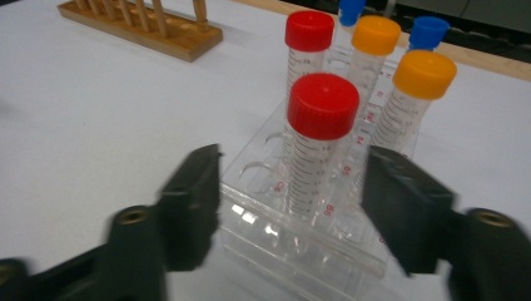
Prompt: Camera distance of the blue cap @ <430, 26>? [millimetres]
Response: About 136 millimetres from the camera.

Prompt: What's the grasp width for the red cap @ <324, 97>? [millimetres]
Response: My estimate is 19 millimetres.

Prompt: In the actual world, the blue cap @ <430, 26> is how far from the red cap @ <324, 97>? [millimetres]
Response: It comes to 100 millimetres.

